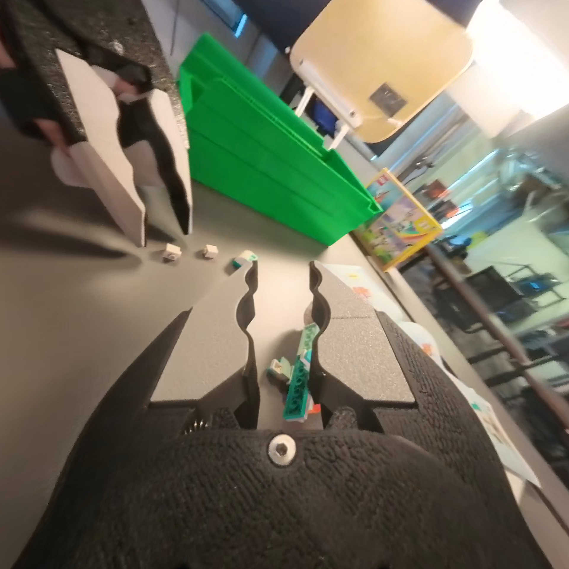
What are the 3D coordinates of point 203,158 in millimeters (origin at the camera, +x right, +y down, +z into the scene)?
(-87, -135, 256)

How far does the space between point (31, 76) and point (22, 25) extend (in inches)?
0.72

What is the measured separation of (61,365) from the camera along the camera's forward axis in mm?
111

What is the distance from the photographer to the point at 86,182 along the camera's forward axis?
0.500 ft

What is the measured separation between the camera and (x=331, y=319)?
9.1cm

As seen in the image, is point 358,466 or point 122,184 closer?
point 358,466

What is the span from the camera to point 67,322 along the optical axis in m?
0.12

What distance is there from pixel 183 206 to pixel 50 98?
0.09 metres

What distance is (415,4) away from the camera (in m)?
0.47

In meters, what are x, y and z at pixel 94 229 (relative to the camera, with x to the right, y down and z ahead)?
(-0.129, -0.037, 0.163)

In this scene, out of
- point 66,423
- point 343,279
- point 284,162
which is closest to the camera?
point 66,423

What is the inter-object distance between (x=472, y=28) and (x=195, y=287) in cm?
67.8

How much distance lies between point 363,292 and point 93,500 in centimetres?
37.6

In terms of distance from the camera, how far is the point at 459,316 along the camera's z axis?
8.362 ft

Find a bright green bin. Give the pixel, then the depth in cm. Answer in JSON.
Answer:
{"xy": [261, 160], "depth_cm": 26.8}

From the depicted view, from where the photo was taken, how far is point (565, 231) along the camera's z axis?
4.53 metres

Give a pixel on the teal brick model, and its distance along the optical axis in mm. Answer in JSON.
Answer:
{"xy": [300, 378], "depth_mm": 171}

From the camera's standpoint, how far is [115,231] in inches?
6.79

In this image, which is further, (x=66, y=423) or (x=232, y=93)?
(x=232, y=93)
